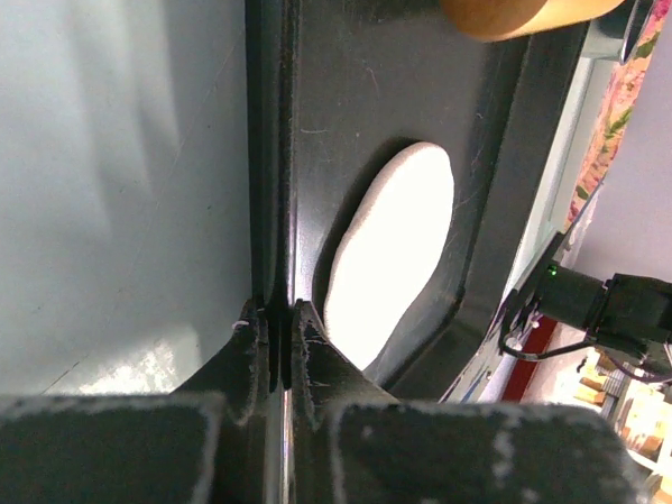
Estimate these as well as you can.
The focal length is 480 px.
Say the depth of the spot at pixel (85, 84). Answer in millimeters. 83
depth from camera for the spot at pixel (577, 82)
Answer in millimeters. 409
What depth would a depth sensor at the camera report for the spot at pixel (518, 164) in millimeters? 305
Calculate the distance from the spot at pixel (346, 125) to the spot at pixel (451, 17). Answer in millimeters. 59
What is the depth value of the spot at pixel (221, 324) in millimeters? 141
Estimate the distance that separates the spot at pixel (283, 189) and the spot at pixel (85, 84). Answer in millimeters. 47
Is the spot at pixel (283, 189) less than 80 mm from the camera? No
